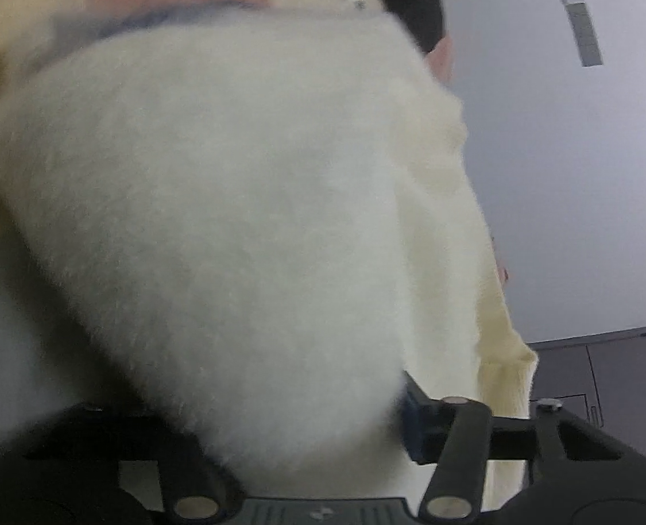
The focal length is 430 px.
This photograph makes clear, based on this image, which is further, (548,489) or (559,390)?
(559,390)

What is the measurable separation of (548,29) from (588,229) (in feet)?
2.603

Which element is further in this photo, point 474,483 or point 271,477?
point 271,477

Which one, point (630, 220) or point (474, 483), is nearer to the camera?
point (474, 483)

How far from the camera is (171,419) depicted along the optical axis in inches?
3.51

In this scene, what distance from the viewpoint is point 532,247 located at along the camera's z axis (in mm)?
1595

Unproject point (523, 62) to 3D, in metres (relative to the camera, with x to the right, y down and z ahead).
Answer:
(0.740, -0.750, 1.343)

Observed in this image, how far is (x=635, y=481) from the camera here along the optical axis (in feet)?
0.177

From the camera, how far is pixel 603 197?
139.7cm

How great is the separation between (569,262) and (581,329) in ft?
1.072

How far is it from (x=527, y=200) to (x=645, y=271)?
0.611 m

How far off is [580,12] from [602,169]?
60.9 cm

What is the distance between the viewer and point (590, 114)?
1.309 metres

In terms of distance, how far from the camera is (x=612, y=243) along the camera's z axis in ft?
4.721

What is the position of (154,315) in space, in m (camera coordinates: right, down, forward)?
(-0.036, 0.011, 0.086)

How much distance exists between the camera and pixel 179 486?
0.211 ft

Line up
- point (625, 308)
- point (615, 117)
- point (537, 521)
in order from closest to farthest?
point (537, 521)
point (615, 117)
point (625, 308)

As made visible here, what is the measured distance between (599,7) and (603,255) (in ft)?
3.240

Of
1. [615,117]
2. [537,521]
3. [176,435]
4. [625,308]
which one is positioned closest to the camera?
[537,521]

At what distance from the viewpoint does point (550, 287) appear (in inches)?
63.67

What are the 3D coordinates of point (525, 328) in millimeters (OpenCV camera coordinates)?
(894, 283, 1728)

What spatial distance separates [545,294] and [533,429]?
70.71 inches

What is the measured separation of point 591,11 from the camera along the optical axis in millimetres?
1144
